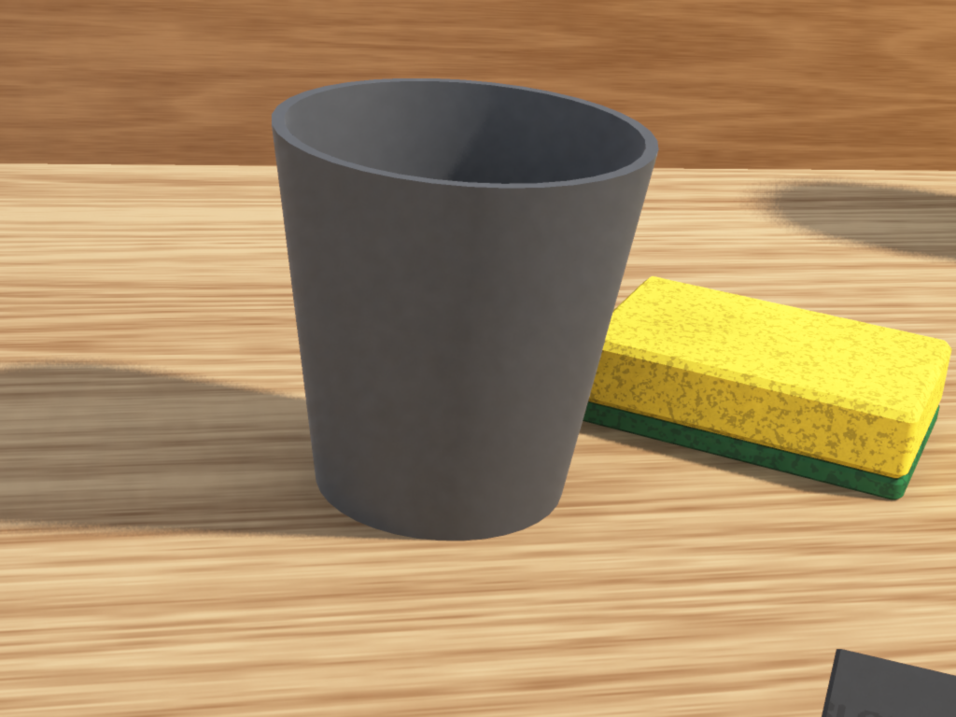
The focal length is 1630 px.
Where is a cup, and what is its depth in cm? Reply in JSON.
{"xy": [453, 290], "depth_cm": 35.7}
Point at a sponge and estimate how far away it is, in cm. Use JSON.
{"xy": [770, 385], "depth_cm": 43.4}
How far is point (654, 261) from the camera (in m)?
0.59
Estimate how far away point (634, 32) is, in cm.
94.5
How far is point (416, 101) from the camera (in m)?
0.42
